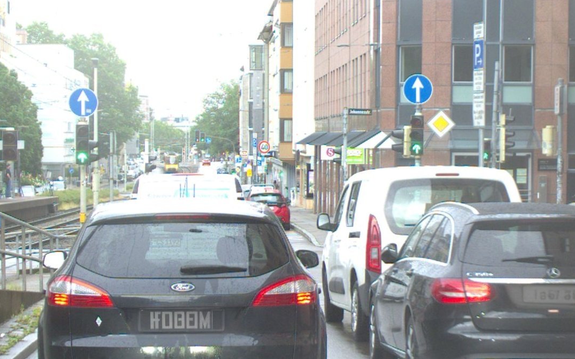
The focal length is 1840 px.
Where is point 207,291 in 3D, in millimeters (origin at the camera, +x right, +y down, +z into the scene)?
(-463, 641, 10564)

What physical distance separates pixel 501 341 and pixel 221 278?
2848mm

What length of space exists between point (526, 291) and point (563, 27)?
44.9m

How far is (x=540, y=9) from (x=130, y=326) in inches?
1873

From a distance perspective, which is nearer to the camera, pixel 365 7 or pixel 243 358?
pixel 243 358

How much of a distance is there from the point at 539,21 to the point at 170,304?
47.4 m

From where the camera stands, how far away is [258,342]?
34.9ft

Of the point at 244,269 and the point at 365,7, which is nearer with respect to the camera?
the point at 244,269

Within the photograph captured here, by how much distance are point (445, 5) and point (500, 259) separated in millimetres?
44596

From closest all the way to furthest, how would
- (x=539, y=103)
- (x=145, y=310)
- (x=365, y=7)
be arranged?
(x=145, y=310) < (x=539, y=103) < (x=365, y=7)

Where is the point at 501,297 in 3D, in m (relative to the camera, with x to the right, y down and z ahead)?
(1.47, 0.80, 12.65)

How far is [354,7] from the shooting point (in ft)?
259

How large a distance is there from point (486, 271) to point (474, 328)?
1.31ft

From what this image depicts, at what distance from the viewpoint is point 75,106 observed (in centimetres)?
3735

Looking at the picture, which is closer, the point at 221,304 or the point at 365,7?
the point at 221,304

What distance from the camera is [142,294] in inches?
415

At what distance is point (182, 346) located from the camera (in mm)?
10511

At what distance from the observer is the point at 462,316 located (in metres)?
12.7

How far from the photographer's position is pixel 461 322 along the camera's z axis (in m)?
12.7

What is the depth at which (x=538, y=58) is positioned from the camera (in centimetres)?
6433

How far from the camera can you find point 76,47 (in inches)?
1461

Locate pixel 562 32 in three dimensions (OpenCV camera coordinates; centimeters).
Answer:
(843, -447, 5674)

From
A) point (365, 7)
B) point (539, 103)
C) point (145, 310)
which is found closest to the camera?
point (145, 310)
